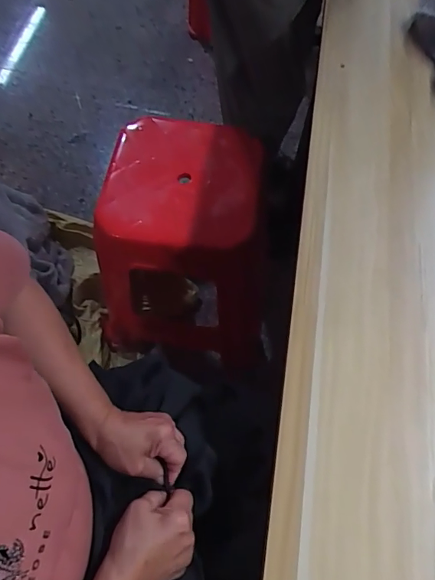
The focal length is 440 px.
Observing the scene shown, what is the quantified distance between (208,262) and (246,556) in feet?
1.585

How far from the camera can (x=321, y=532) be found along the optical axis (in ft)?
1.398

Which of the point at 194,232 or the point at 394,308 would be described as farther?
the point at 194,232

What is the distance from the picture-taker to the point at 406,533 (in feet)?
1.382

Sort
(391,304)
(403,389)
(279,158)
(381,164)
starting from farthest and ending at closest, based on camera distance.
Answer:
(279,158), (381,164), (391,304), (403,389)

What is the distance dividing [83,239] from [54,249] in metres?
0.081

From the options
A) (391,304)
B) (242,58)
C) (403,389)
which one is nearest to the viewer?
(403,389)

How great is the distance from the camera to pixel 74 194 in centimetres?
135.5

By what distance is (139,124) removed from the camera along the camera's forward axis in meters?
0.913

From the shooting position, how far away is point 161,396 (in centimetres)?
53.8

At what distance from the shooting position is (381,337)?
506 mm

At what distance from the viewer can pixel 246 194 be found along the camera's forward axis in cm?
79.0

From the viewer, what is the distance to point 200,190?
0.821 m

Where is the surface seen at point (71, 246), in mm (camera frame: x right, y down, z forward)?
(-411, -122, 1252)

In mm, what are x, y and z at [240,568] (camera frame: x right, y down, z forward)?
(24, 292, 465)

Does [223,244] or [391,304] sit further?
[223,244]

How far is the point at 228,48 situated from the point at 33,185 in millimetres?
762

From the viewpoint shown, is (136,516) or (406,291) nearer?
(136,516)

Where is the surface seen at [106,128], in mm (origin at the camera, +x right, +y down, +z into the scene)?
(-365, -534, 1464)

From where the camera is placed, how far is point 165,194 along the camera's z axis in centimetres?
82.7

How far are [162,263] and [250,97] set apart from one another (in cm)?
45.1

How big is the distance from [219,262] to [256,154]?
208 mm

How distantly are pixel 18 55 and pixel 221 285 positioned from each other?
1.262 metres
